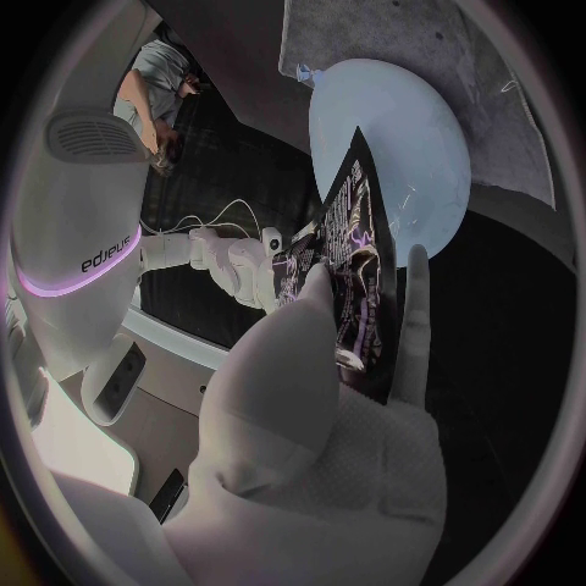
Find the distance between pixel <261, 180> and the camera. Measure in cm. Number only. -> 99.1
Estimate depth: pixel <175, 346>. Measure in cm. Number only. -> 142.7
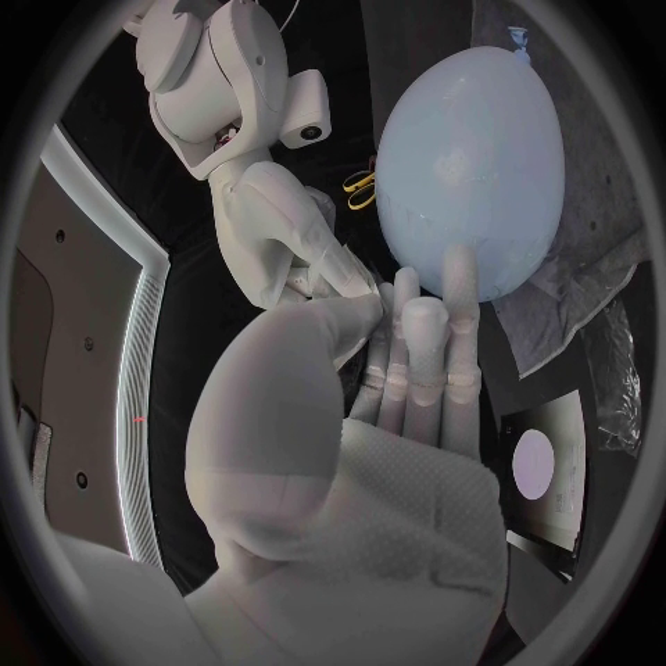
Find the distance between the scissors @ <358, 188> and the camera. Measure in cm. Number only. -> 36.2
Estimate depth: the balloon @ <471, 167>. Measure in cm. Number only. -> 7.6
